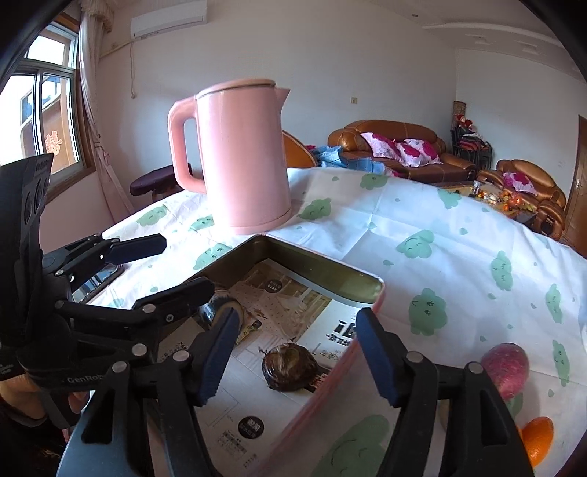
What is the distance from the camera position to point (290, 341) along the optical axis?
0.186 meters

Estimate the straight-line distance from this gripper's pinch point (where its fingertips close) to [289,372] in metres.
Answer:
0.047

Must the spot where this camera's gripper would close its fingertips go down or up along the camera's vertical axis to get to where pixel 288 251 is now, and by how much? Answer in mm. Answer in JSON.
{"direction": "up", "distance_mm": 38}

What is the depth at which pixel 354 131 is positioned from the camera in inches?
88.77

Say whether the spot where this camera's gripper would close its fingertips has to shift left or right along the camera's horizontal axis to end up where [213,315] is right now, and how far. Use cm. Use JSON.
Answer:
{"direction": "left", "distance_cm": 6.9}

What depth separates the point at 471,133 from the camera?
2.518 metres

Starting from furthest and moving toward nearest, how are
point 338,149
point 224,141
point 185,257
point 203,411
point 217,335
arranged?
point 338,149 > point 185,257 > point 224,141 > point 203,411 > point 217,335

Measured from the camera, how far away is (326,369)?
158 millimetres

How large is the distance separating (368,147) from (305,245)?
7.558 feet

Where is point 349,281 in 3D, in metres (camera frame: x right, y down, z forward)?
(0.049, 0.027, 0.204)

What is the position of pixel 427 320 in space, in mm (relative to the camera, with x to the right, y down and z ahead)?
(130, 67, 188)

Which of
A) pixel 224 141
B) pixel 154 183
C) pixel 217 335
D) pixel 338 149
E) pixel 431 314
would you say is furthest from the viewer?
pixel 154 183

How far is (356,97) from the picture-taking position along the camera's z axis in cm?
227.7

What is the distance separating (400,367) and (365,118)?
10.238 ft

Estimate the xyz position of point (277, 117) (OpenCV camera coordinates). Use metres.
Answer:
(-0.027, -0.196, 0.285)

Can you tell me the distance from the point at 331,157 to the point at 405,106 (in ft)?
8.180

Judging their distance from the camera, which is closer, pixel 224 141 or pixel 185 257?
pixel 224 141

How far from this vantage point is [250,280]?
0.250m

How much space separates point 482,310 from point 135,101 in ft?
8.944

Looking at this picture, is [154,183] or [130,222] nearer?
[130,222]

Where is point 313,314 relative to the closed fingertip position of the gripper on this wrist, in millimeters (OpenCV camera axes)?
(15, 22, 80)

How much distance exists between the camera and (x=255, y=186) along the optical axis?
0.311 metres

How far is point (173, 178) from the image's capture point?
1635 mm

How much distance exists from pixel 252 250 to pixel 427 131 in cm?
361.5

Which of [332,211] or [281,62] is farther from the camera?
[281,62]

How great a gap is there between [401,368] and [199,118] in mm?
360

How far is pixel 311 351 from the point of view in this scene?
176mm
